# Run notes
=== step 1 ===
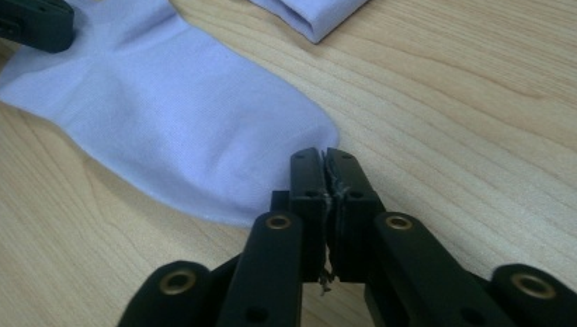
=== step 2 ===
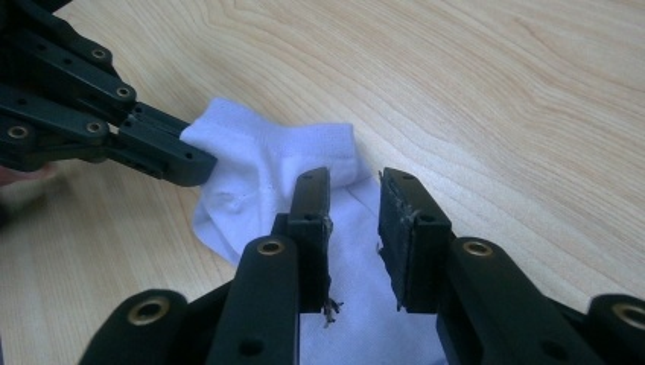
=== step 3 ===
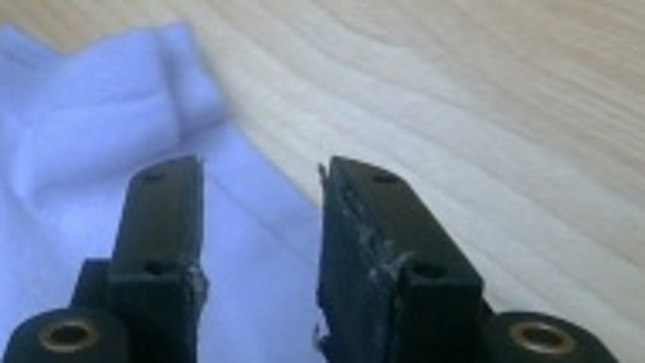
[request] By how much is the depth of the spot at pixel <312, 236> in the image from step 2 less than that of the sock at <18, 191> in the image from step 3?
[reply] 0.091 m.
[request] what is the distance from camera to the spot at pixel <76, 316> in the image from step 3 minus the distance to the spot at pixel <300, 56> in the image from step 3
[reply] About -0.117 m.
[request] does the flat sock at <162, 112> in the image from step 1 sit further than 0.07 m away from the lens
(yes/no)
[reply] Yes.
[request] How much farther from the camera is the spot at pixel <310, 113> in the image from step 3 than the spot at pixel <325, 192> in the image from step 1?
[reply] 0.102 m.
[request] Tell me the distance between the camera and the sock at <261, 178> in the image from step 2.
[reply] About 0.158 m.
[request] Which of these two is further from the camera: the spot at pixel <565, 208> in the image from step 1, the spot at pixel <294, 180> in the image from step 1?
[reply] The spot at pixel <565, 208> in the image from step 1.
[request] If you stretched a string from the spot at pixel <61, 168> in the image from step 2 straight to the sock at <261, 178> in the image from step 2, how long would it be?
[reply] About 0.179 m.
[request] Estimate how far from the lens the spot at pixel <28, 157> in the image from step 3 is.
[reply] About 0.169 m.
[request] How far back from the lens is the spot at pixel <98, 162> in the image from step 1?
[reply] About 0.139 m.
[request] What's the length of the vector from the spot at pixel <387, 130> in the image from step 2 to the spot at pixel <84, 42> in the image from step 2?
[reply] About 0.152 m.
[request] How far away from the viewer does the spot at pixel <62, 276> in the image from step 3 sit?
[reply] About 0.156 m.
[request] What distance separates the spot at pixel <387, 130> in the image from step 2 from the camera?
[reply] About 0.188 m.
